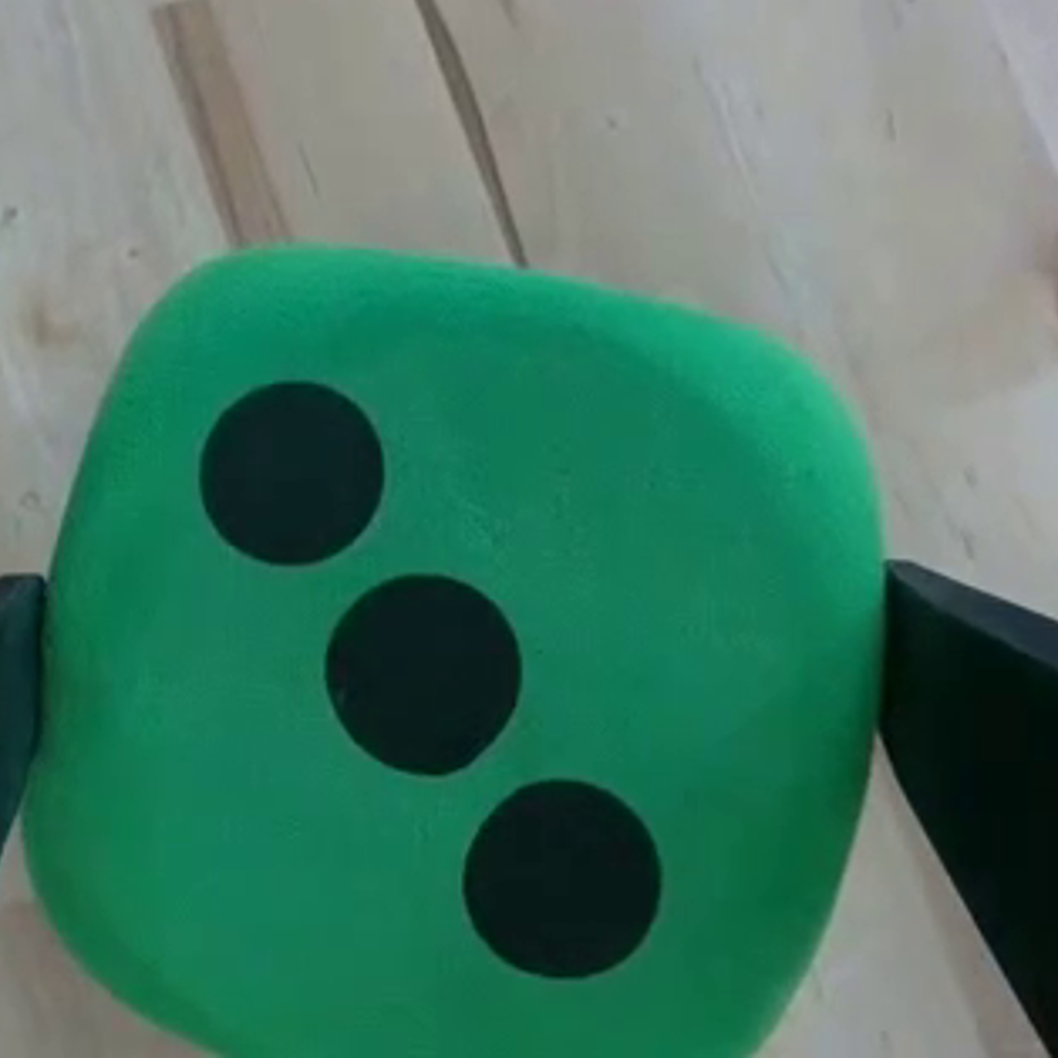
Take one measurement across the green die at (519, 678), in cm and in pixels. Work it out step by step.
True size: about 7.6 cm
Edges: (49, 624), (875, 719)
Apparent size = sqrt((875 - 49)^2 + (719 - 624)^2) = 831 px
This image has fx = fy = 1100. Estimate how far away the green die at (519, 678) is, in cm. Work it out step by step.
Distance = focal length * true size / apparent size = 1100 * 7.6 / 831 = 10.1 cm
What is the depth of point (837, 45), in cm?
18.1
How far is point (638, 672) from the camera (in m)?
0.098
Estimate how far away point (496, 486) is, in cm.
9.9
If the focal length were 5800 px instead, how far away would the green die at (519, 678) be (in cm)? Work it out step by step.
Distance = focal length * true size / apparent size = 5800 * 7.6 / 831 = 53.0 cm
